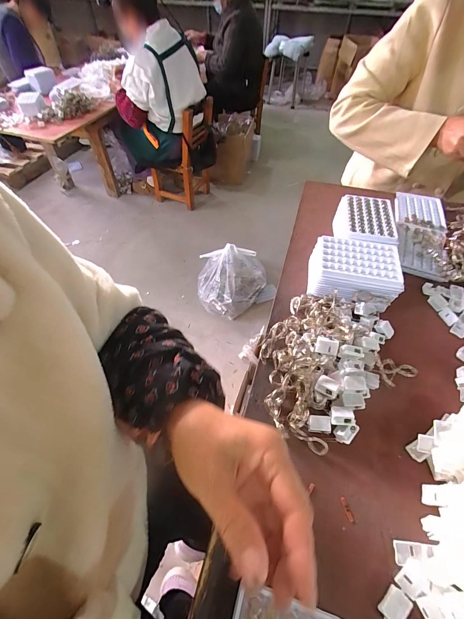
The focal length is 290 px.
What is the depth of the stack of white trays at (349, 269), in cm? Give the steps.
Opposite edges: (307, 277), (403, 277)
True size ≈ 16.0 cm
Apparent size = 403 − 307 = 96 px
Distance from the camera = focal length × true size ÷ apparent size = 290 × 16.0 ÷ 96 = 48.3 cm
